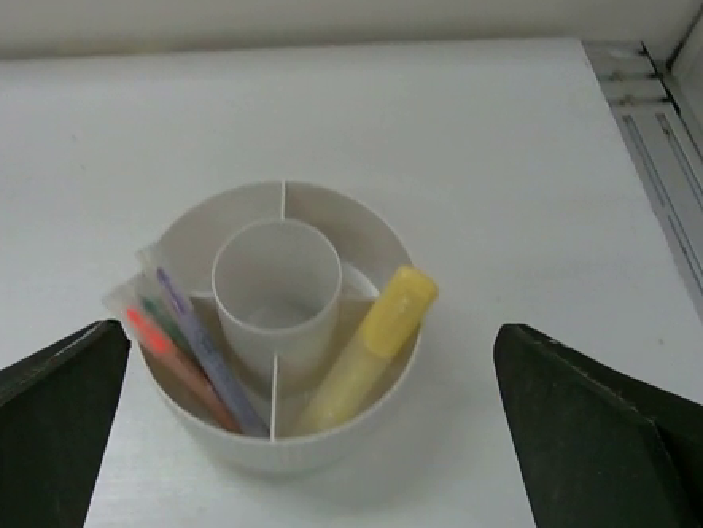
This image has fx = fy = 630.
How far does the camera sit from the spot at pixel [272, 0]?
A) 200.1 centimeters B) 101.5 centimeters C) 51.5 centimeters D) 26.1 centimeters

C)

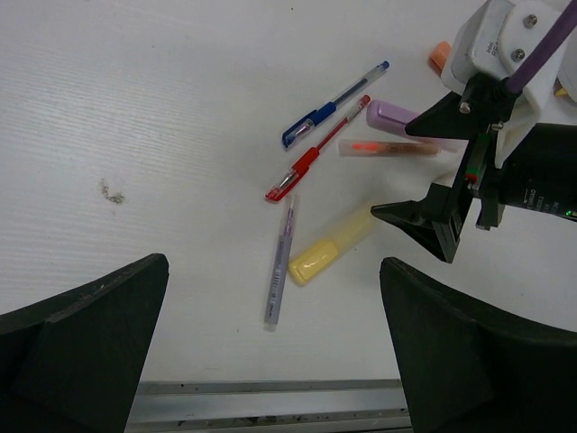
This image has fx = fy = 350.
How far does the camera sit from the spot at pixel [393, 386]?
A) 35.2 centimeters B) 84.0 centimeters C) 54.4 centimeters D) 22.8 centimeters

A)

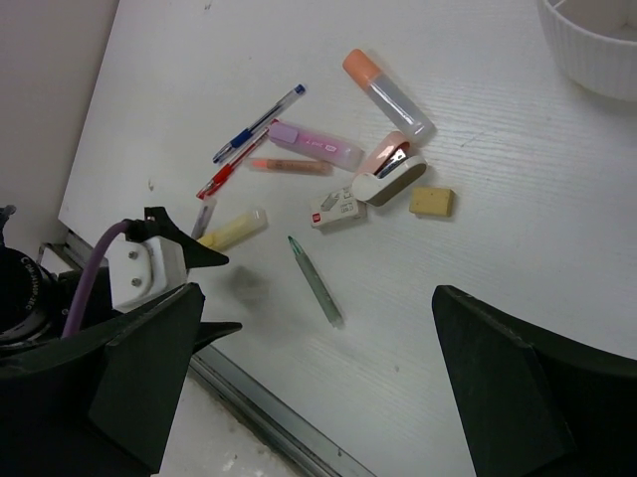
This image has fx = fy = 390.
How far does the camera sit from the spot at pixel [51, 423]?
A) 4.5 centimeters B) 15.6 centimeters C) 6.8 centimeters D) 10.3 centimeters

C)

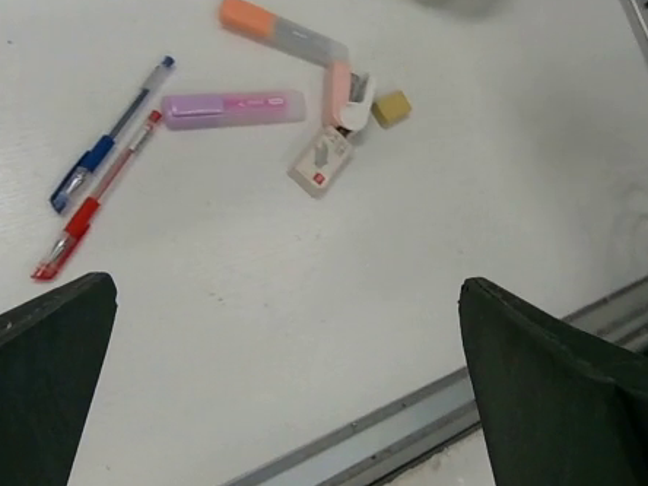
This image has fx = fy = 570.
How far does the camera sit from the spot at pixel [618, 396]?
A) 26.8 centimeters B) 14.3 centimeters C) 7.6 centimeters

C)

